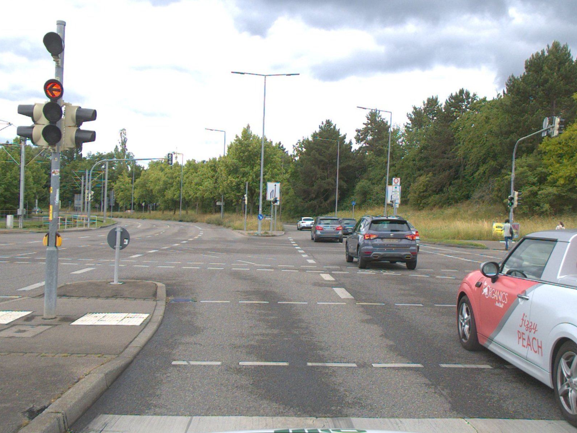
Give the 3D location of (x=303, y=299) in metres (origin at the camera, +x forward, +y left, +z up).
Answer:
(10.51, -0.27, -1.42)

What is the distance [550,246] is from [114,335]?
492 centimetres

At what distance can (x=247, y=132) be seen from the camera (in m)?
63.2

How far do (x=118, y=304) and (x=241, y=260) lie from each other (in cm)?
1023

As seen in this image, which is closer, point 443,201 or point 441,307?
point 441,307

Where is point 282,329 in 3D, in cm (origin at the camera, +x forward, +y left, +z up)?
(771, 8, -142)

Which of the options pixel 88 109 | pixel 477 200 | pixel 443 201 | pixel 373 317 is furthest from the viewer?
pixel 443 201

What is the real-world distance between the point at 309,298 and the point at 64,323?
4382 millimetres

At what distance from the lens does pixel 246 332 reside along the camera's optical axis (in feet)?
24.9

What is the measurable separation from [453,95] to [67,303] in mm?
68146

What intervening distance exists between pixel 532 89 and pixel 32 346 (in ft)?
179

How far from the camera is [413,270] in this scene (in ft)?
54.8

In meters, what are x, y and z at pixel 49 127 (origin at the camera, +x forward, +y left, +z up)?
(7.92, 3.25, 1.16)

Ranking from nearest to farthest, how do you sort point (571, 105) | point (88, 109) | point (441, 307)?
1. point (88, 109)
2. point (441, 307)
3. point (571, 105)

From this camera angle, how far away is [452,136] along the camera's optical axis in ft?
231

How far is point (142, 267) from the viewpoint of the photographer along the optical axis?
53.3 feet

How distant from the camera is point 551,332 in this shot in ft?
15.8

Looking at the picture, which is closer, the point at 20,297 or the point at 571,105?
the point at 20,297

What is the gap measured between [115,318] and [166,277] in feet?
17.4

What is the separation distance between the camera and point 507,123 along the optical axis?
54359 millimetres

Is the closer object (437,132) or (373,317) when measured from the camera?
(373,317)

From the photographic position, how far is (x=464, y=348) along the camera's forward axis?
685 centimetres

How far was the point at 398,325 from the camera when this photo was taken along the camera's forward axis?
826 cm
